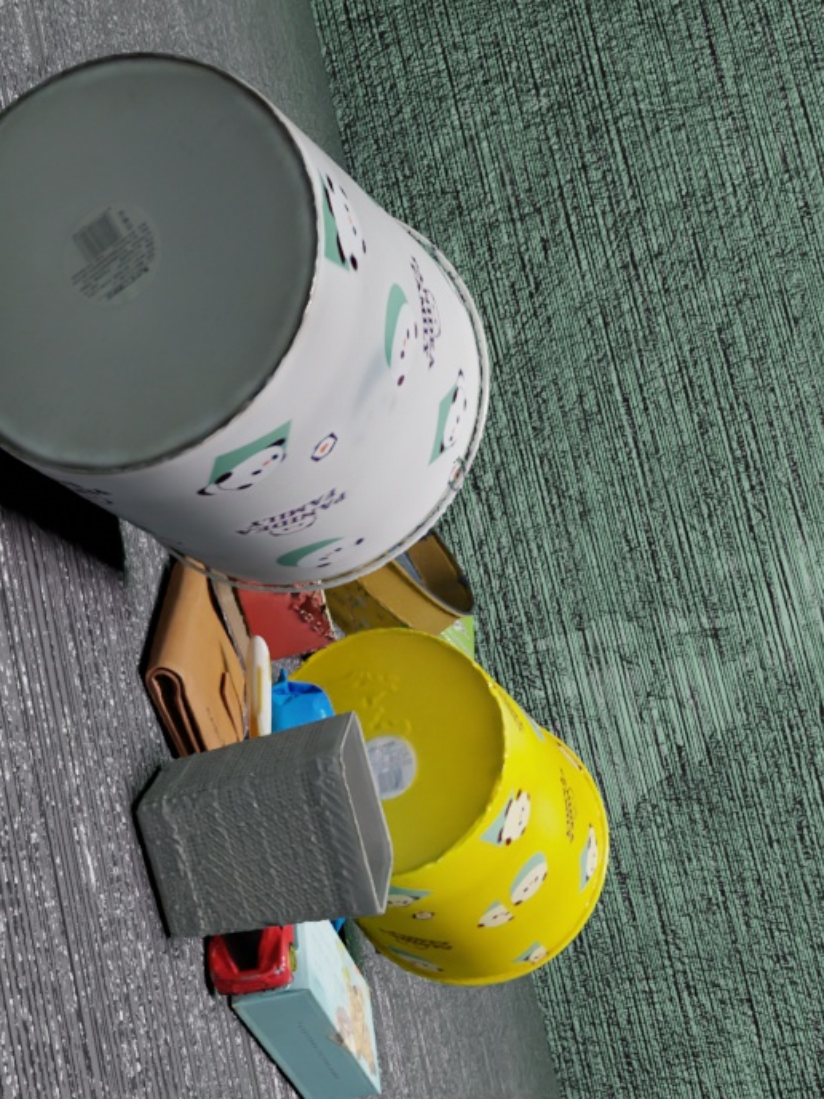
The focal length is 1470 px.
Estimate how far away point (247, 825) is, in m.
0.73
